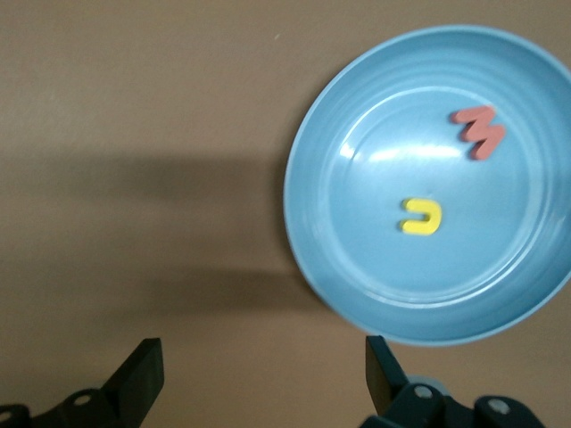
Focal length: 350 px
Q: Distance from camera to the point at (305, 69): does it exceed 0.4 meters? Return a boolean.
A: false
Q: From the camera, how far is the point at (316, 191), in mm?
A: approximately 224 millimeters
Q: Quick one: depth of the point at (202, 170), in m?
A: approximately 0.233 meters
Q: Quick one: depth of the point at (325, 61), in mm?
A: approximately 222 millimeters
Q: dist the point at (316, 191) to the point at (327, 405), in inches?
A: approximately 6.5 inches
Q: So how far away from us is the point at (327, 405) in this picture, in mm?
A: approximately 261 millimeters
